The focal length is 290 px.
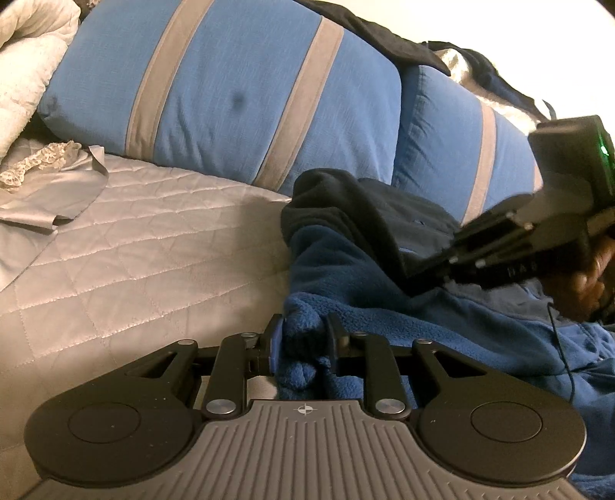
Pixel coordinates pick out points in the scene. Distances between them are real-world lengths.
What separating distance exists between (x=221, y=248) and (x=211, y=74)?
228 mm

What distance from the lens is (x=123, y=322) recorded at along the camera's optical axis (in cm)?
12.8

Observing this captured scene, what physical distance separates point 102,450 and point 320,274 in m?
0.145

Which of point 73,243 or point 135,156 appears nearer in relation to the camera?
point 73,243

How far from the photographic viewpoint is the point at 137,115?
0.885 feet

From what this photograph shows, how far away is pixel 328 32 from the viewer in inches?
12.97

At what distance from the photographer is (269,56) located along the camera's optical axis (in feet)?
0.995

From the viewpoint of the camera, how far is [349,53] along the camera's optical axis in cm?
35.0

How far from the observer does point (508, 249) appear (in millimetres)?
145

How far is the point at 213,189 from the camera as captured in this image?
325 millimetres

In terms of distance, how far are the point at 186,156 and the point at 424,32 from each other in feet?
2.385

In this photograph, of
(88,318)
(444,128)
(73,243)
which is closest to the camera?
(88,318)

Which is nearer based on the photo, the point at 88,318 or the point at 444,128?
the point at 88,318

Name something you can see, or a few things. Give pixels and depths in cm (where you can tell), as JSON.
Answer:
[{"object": "blue fleece garment", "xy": [384, 307]}, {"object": "quilted bedspread", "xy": [153, 250], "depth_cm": 19.3}]

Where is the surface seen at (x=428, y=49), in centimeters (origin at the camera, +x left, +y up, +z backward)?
(-25.1, 42.9, -44.1)

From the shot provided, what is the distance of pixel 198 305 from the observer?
6.45 inches

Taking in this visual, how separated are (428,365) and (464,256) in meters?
0.118

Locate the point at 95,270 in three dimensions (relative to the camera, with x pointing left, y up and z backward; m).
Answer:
(0.140, -0.011, -0.148)
